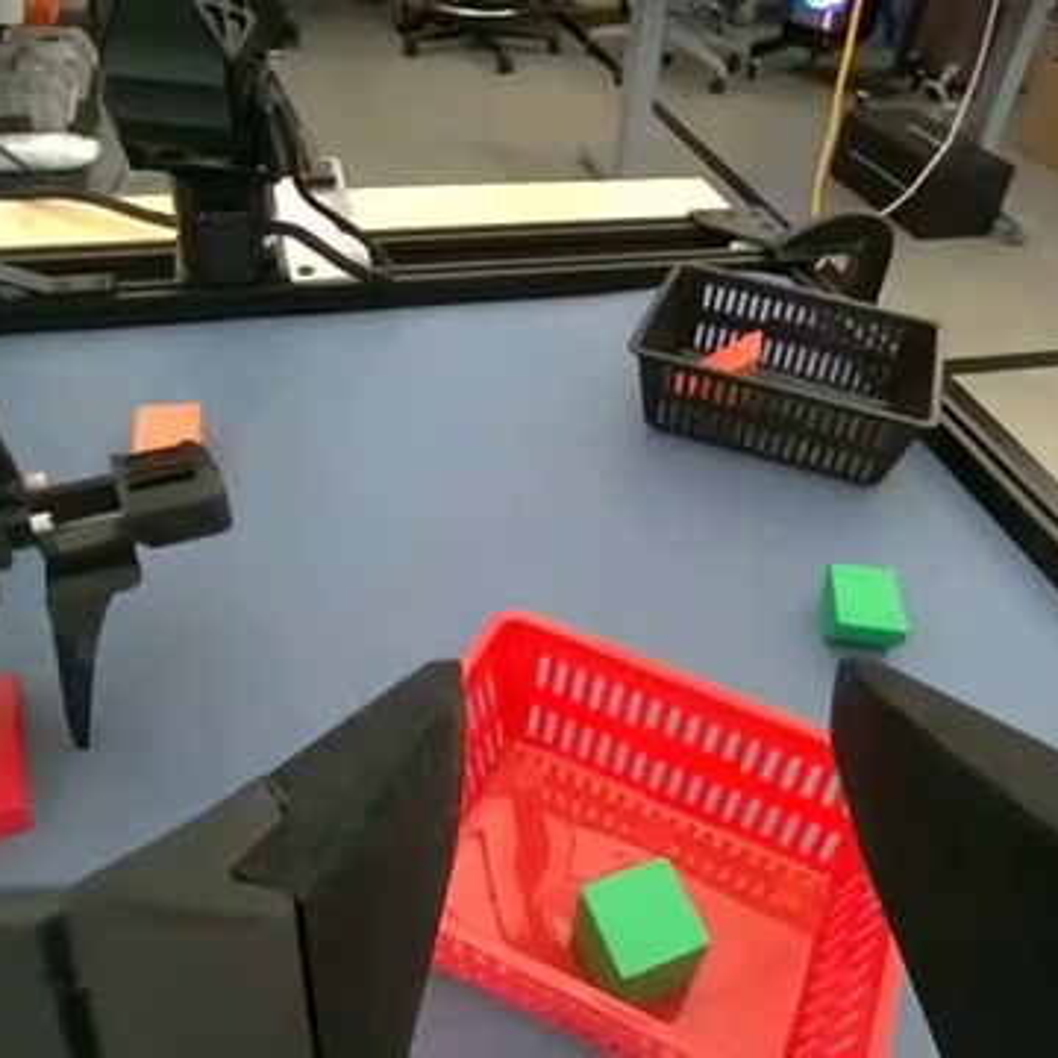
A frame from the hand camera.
Teleop here, how wide is the green block @ (642,936) so I can set the jaws? Use centimetres. approx. 3.8 cm
Between the red tray and the green block @ (642,936), what's closest to the camera? the green block
Quick check: how far is the red tray @ (633,765) from the green block @ (642,936)? Use centimetres. approx. 7.3 cm
